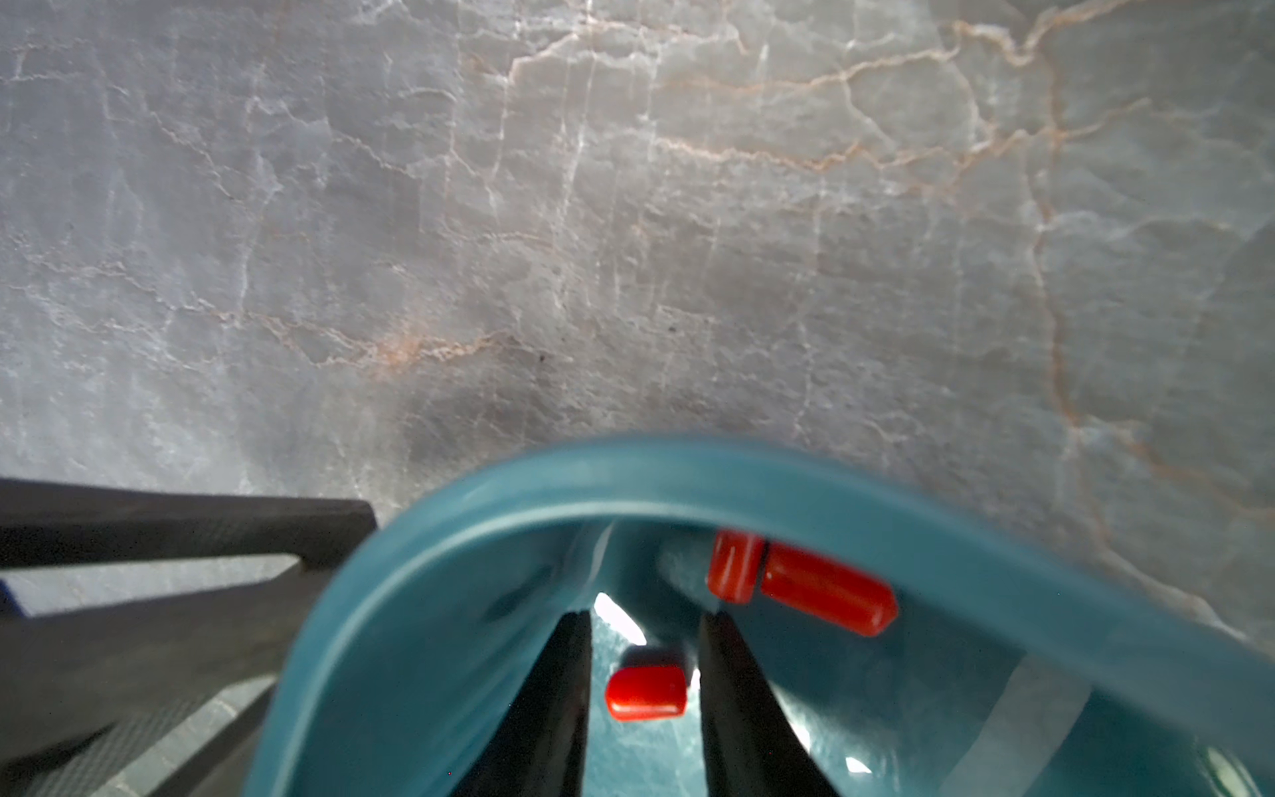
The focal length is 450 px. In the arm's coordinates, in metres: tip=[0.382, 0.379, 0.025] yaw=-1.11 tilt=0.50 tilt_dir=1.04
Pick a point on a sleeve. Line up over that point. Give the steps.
Sleeve: at (646, 693)
Where the gripper would land: (655, 615)
Gap right in the image ≈ -0.001 m
Gap up in the image ≈ -0.015 m
Image right, in the arm's axes = (cos(yaw), sin(yaw)) = (cos(-1.11), sin(-1.11)) = (0.445, -0.896)
Image up, in the arm's axes = (-sin(yaw), cos(yaw)) = (0.896, 0.445)
Move = gap right * image right + gap up * image up = -0.001 * (0.445, -0.896) + (-0.015) * (0.896, 0.445) = (-0.014, -0.006) m
New position = tip + move = (0.382, 0.379) + (-0.014, -0.006) = (0.368, 0.373) m
Distance to move = sqrt((-0.014)^2 + (-0.006)^2) = 0.015 m
Lined up to begin with (within 0.02 m)? 0.015 < 0.02, so yes
